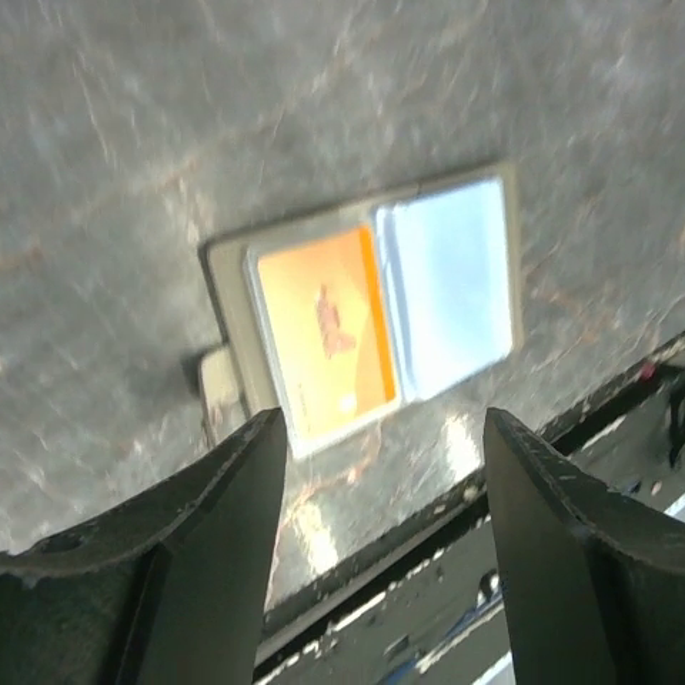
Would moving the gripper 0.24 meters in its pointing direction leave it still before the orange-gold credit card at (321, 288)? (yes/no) No
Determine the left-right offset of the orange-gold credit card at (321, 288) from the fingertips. Looks like 0.027 meters left.
